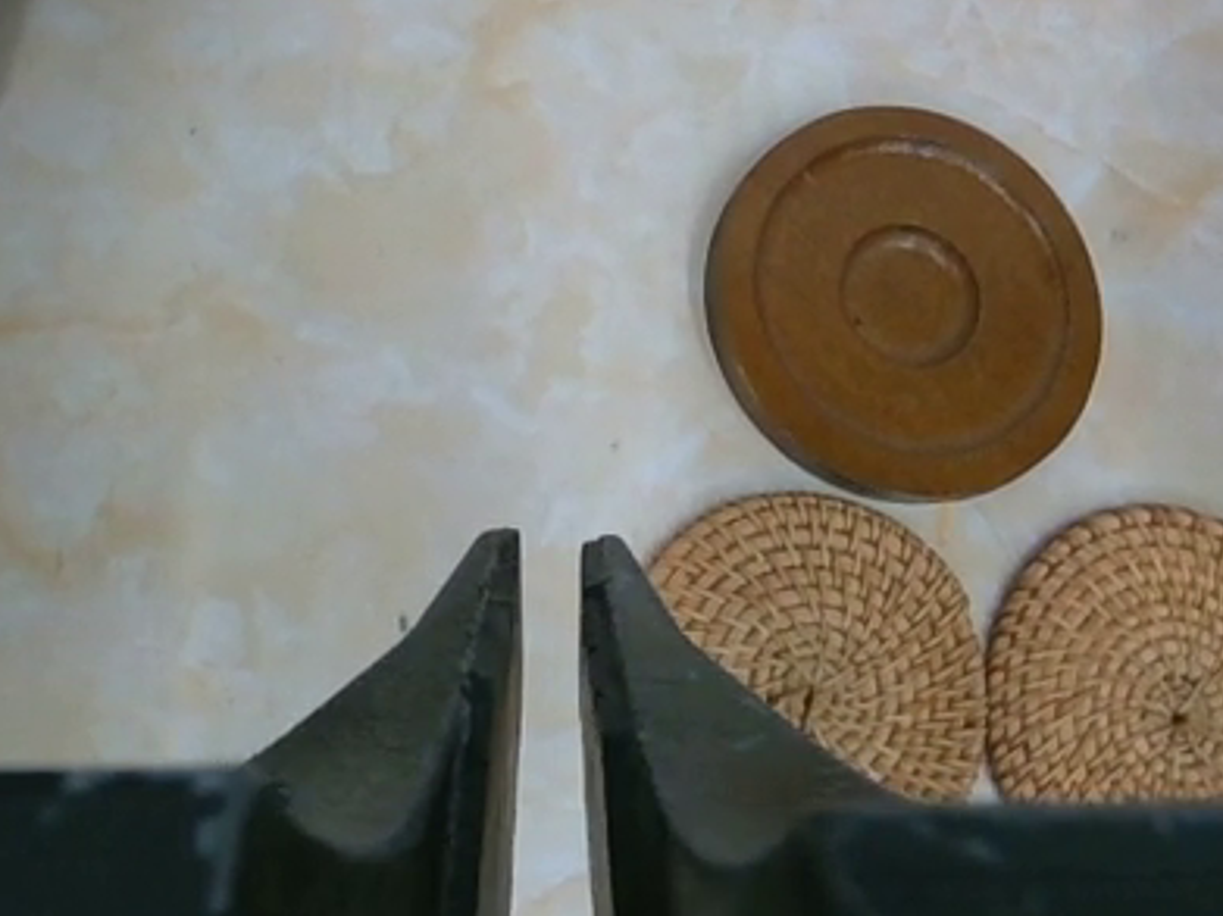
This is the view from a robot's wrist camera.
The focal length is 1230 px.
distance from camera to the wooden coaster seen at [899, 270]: 33.1 cm.
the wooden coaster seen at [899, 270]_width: 10.9 cm.
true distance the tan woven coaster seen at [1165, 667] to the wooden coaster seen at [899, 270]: 12.6 cm.
